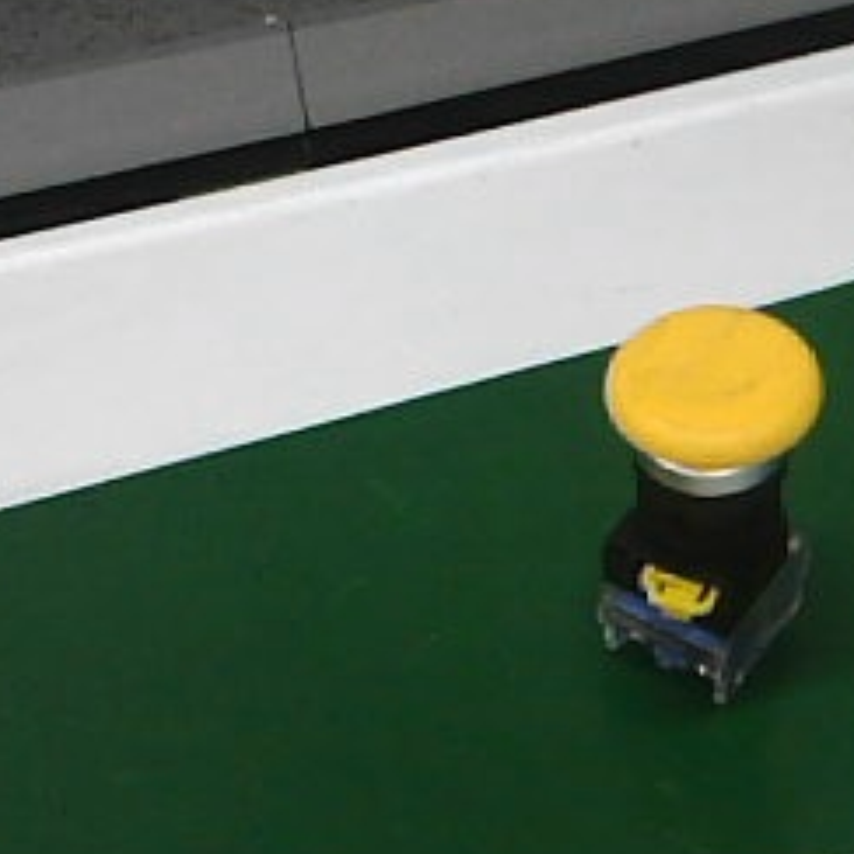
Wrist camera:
What depth would a depth sensor at the camera report for the yellow button at (712, 390)? Tell me briefly. -> Roughly 28.9 cm from the viewpoint.
Does the yellow button at (712, 390) stretch wider than 5 cm? -> no
